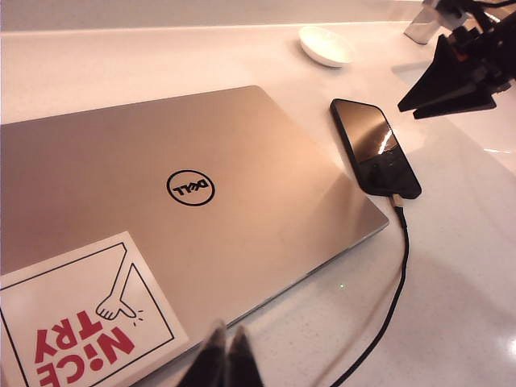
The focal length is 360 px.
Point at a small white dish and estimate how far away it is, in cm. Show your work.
Position in the image: (327, 44)
Edge pixels: (298, 36), (350, 57)
Span in the image = √((350 - 298)² + (57 - 36)²) = 56 px
Real span ≈ 9.6 cm
Depth = focal length · real span / span in the image = 360 · 9.6 / 56 = 61.7 cm
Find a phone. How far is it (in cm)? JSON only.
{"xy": [376, 149], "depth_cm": 45.6}
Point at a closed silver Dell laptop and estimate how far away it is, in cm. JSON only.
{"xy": [178, 193], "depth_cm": 30.0}
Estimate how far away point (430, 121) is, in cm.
57.9
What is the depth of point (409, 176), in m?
0.442
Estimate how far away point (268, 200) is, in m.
0.327
